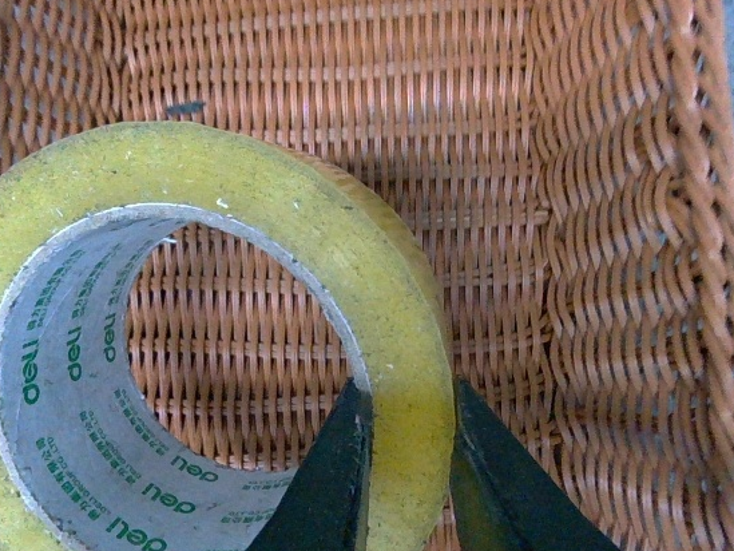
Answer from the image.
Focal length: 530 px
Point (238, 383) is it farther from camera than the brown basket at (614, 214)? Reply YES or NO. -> YES
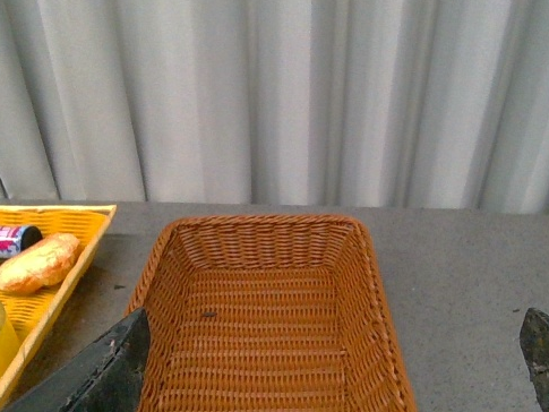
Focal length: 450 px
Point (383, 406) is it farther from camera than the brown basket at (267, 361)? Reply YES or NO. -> NO
